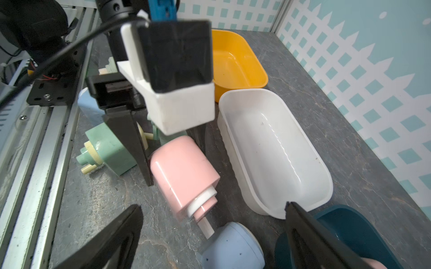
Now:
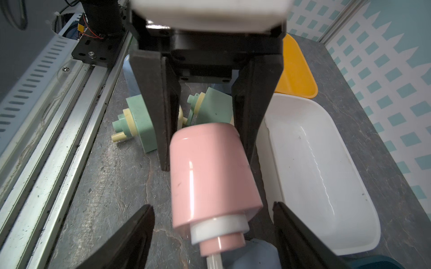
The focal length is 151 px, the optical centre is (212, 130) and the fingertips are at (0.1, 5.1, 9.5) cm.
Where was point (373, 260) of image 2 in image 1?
[328, 209]
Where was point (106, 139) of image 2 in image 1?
[77, 173]
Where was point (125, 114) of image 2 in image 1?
[86, 146]
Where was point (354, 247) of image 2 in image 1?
[316, 203]
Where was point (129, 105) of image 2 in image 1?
[89, 138]
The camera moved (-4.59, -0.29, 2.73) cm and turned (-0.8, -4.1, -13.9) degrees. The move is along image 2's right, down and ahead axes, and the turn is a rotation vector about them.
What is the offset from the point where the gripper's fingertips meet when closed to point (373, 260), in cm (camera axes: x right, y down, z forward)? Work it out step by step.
Same point in image 1: (328, 209)
Lens distortion: small
Corrected for the turn = (328, 209) rotated by (0.8, 4.1, 13.9) degrees = (321, 239)
Shift in x = 321 - 373 = -52 px
Pixels from centre = 321 - 212 = 109 px
Depth = (focal length · move right - pixels from centre · move ahead) / shift = (151 · (-4.59) - 109 · 2.73) / (-52) = (-693.09 - 297.57) / (-52) = -990.66 / (-52) = 19.1 cm
Right of the camera ≈ 20.4 cm
Down from the camera ≈ 15.4 cm
From the fingertips = (right, down, depth) - fingertips = (20.4, 15.4, 19.1) - (0.1, 5.1, 9.5) = (20.3, 10.3, 9.6) cm
Is that point where the fingertips would close? no
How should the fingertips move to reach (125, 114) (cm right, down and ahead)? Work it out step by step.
Same point in image 1: (86, 146)
Lens distortion: small
Corrected for the turn = (86, 146) rotated by (0.8, 4.1, 13.9) degrees = (103, 115)
Shift in x = 103 - 125 = -22 px
Pixels from centre = 103 - 212 = -109 px
Depth = (focal length · move right - pixels from centre · move ahead) / shift = (151 · (-4.59) - (-109) · 2.73) / (-22) = (-693.09 - (-297.57)) / (-22) = -395.52 / (-22) = 18.0 cm
Right of the camera = (x - centre x) · depth / focal length = (125 - 212) · 18.0 / 151 = -10.4 cm
Down from the camera = (y - centre y) · depth / focal length = (114 - 130) · 18.0 / 151 = -1.9 cm
From the fingertips = (right, down, depth) - fingertips = (-10.4, -1.9, 18.0) - (0.1, 5.1, 9.5) = (-10.5, -7.0, 8.5) cm
Is that point where the fingertips would close? no
